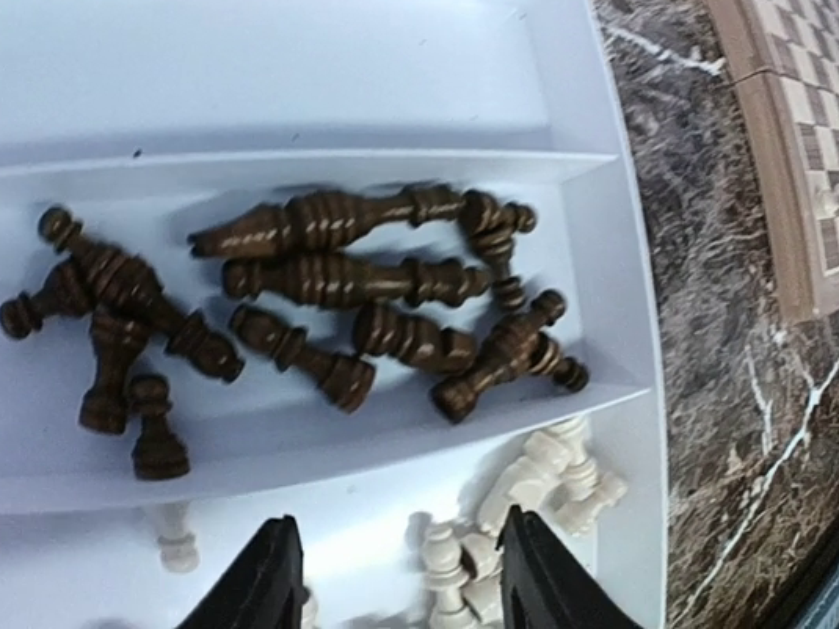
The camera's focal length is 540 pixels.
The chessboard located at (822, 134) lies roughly 35.1cm from the fingertips.
